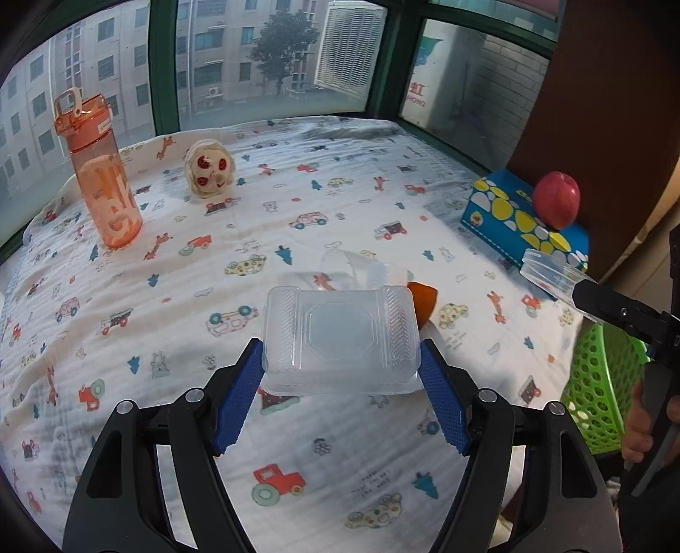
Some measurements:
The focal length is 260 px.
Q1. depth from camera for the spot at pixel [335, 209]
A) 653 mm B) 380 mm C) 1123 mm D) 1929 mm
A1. B

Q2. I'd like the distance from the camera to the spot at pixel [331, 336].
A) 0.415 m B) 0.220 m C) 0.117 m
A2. C

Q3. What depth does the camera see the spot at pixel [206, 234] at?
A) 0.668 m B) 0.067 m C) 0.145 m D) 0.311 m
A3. D

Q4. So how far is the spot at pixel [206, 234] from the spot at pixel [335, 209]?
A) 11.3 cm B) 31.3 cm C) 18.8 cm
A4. C

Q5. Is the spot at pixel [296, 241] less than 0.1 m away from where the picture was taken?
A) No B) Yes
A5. A

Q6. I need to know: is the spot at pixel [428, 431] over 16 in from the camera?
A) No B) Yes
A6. A

